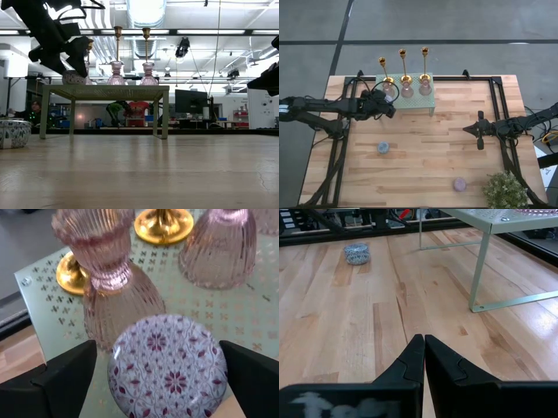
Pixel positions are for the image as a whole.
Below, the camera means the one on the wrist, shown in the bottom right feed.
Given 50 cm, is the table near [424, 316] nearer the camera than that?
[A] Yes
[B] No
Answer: [A]
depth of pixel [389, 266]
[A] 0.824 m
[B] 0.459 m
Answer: [B]
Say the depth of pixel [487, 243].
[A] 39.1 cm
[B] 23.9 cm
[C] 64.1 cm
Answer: [B]
